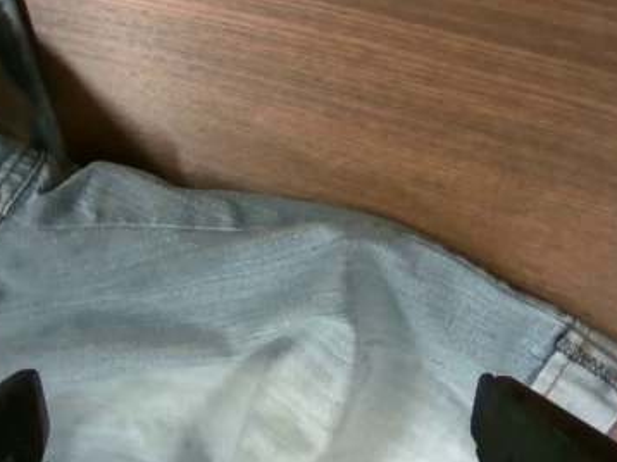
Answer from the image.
In the pointing direction, the distance still to close between the jaws and the denim is 14.9 centimetres.
The left/right displacement of the denim relative to the tool tip is 0.6 centimetres to the left.
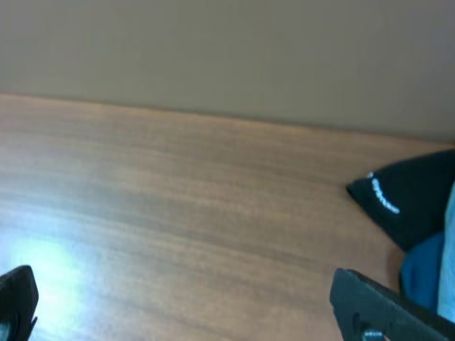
In the pointing direction, the distance still to close between the jaws and the navy garment at (419, 271) is 17.9 centimetres.
The left/right displacement of the navy garment at (419, 271) relative to the tool tip is 24.2 centimetres to the right.
